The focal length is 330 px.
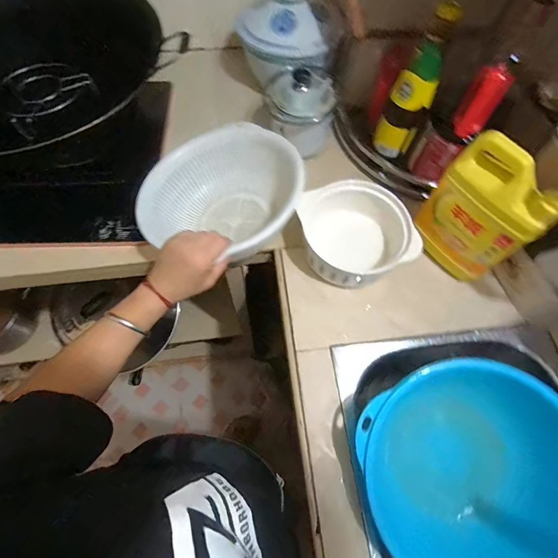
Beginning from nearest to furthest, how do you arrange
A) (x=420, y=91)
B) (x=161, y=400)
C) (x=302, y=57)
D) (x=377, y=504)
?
(x=377, y=504) → (x=420, y=91) → (x=302, y=57) → (x=161, y=400)

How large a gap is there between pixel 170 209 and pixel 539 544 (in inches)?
27.58

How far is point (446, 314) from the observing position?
536 millimetres

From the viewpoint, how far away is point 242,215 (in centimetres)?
60.5

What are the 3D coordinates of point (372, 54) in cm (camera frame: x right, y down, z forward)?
(18.0, -43.0, 62.5)

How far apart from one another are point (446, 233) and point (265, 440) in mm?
1023

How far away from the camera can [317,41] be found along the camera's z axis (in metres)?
0.63

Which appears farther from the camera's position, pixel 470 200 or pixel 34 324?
pixel 34 324

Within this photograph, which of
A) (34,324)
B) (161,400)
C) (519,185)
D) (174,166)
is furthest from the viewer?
(161,400)

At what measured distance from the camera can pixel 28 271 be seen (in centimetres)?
59.3

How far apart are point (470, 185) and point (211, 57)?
716 mm

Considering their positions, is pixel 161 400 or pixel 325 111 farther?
pixel 161 400

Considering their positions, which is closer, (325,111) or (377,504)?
(377,504)

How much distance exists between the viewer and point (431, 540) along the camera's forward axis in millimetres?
432

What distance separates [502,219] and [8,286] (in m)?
0.83

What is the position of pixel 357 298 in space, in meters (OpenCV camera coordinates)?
(0.145, 0.037, 0.607)

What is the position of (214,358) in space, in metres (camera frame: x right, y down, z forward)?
(-0.271, 0.332, 1.359)

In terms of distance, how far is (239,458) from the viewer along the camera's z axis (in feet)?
1.39

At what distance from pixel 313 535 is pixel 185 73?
97.9 centimetres

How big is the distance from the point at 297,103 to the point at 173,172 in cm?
26.4

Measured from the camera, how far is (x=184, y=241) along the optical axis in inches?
16.74

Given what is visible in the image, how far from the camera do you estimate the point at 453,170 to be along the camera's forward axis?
1.517 feet

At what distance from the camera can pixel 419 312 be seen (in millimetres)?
559
